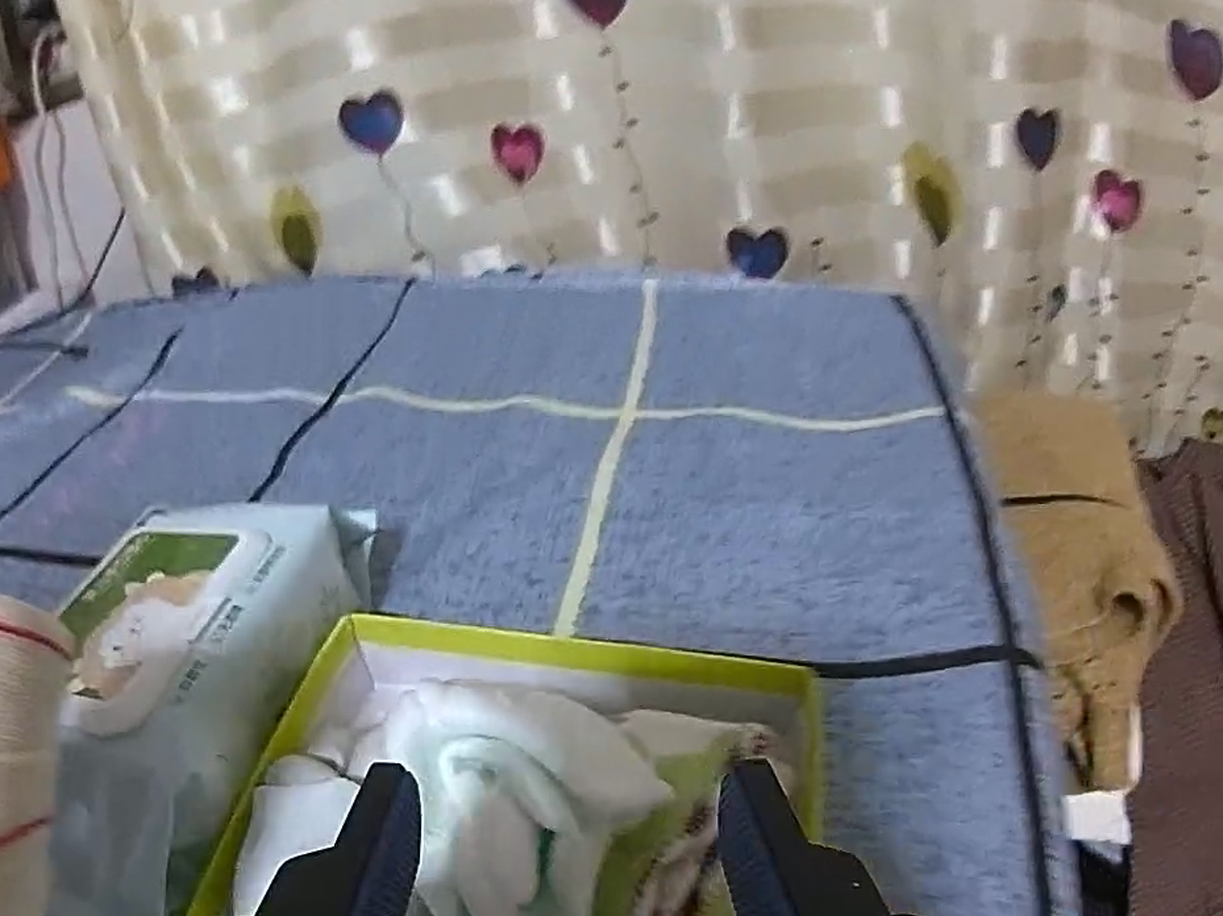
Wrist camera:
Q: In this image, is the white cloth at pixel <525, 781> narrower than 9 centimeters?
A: yes
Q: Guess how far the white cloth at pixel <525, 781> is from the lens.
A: 17.4 centimeters
